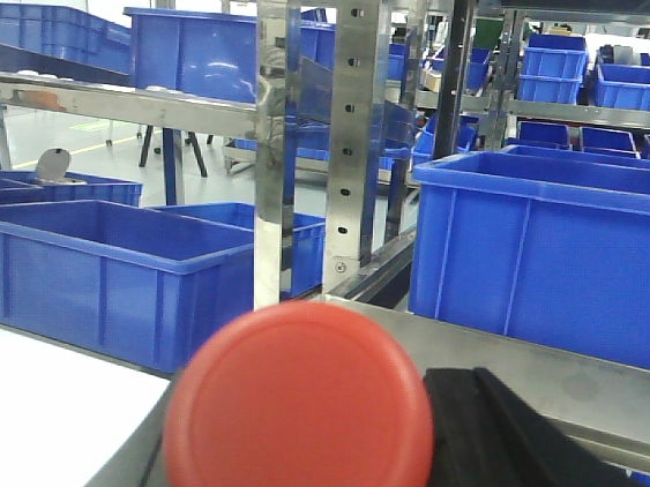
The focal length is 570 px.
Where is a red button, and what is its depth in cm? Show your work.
Location: (298, 437)
Edges: (165, 428), (431, 428)
Apparent size = 431 - 165 = 266 px
Real size ≈ 3.9 cm
Distance = focal length · real size / apparent size = 570 · 3.9 / 266 = 8.4 cm
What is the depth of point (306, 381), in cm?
8.6
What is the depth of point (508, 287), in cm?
54.0
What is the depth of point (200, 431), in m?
0.08
